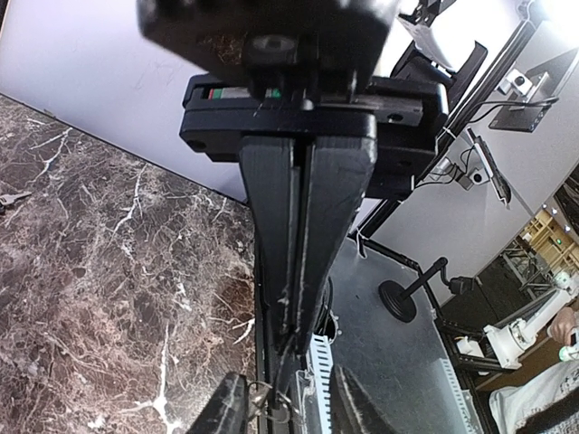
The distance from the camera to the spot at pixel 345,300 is 56.2 cm.
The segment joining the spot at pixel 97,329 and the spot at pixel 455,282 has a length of 59.5 cm.
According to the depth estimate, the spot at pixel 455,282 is 53.4 cm from the camera.
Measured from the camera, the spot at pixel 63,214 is 35.0 cm away.
